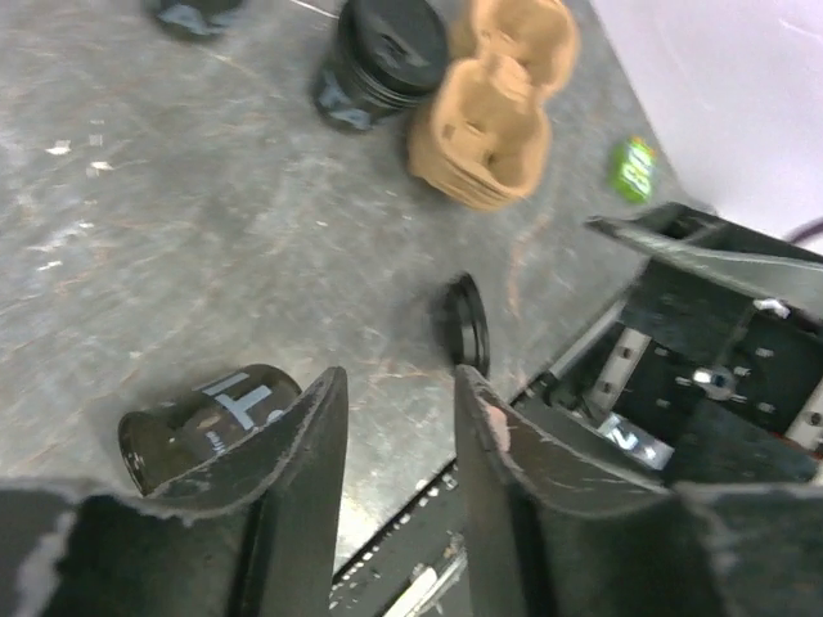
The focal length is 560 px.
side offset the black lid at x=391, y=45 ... 0.6 centimetres to the left
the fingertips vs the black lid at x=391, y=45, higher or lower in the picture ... lower
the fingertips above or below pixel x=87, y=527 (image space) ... above
